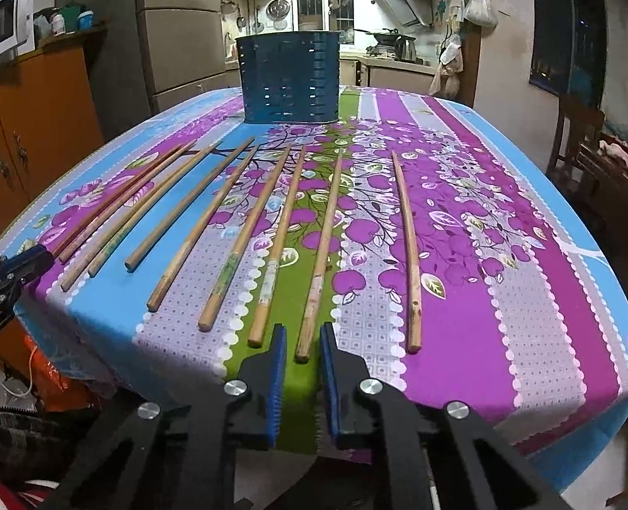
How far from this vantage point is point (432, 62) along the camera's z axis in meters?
1.684

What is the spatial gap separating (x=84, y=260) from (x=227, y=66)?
182.4cm

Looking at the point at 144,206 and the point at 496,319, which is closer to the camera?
the point at 496,319

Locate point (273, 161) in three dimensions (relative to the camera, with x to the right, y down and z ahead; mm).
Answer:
(-41, -97, 279)

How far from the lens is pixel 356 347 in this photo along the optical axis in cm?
12.7

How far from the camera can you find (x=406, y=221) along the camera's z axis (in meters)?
0.194

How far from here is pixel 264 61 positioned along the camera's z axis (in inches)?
12.70

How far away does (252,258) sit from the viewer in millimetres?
173

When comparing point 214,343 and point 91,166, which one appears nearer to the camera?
point 214,343

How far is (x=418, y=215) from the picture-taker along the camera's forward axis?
20.7 cm

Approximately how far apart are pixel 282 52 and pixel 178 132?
0.217 metres

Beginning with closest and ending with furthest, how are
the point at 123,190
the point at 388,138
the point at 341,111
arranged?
the point at 123,190 → the point at 388,138 → the point at 341,111

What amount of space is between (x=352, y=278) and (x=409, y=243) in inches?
1.83

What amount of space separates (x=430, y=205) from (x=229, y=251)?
0.530 ft

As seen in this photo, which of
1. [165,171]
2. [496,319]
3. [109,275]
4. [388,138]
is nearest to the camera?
[496,319]

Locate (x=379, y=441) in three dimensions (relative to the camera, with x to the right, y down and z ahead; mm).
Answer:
(16, 45, 56)

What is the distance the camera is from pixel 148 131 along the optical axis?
442 millimetres

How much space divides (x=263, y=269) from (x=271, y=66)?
31.7 cm

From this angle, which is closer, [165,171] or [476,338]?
[476,338]

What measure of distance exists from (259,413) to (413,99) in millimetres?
718

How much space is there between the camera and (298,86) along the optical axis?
0.342m

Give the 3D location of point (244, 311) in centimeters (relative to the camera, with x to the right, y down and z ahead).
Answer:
(-3.6, 3.0, 14.3)

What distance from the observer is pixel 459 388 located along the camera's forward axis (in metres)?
0.108
